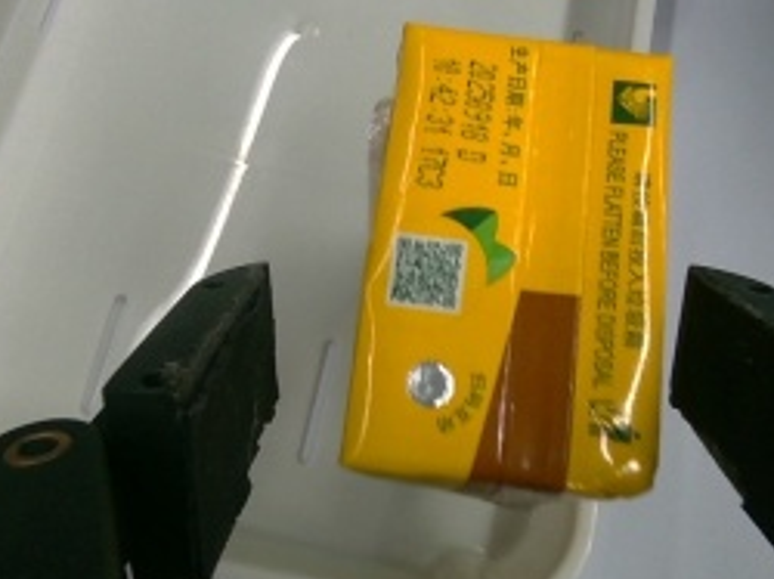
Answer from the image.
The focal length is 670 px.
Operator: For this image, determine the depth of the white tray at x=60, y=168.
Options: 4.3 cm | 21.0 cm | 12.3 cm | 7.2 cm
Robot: 21.0 cm
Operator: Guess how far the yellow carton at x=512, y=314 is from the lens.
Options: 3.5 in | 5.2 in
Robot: 3.5 in
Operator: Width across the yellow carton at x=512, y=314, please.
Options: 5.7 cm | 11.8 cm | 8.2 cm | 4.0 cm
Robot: 4.0 cm
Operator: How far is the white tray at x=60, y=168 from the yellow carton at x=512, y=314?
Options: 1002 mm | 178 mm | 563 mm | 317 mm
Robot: 178 mm
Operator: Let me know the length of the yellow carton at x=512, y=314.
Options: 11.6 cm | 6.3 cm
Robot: 6.3 cm
